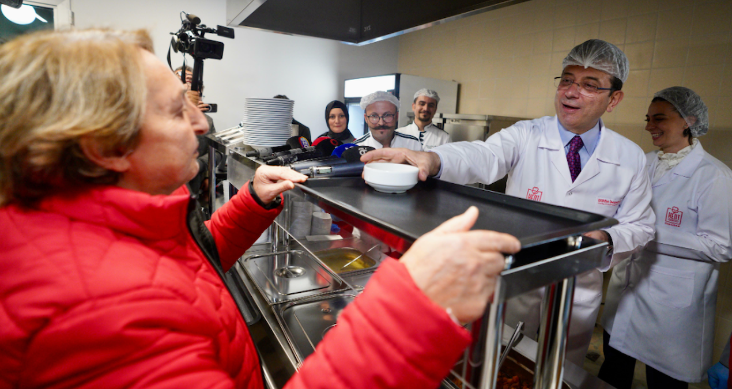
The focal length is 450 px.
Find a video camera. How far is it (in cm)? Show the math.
Location: (197, 45)
Endpoints: (197, 17), (197, 91)
Size in the image = 91 − 17 = 74 px
Physical size ≈ 33.9 cm
Distance from the camera = focal length × physical size / size in the image = 450 × 33.9 / 74 = 206.1 cm
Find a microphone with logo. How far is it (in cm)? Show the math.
Location: (341, 167)
Endpoints: (303, 173), (373, 148)
Size in the image = √((373 − 303)² + (173 − 148)²) = 74 px
Physical size ≈ 19.2 cm
Distance from the camera = focal length × physical size / size in the image = 450 × 19.2 / 74 = 116.8 cm
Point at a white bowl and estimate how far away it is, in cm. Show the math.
Location: (391, 176)
Endpoints: (363, 175), (417, 178)
Size in the image = √((417 − 363)² + (178 − 175)²) = 54 px
Physical size ≈ 11.9 cm
Distance from the camera = focal length × physical size / size in the image = 450 × 11.9 / 54 = 99.2 cm
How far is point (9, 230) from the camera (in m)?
0.648
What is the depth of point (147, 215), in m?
0.700
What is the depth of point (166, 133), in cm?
74.9
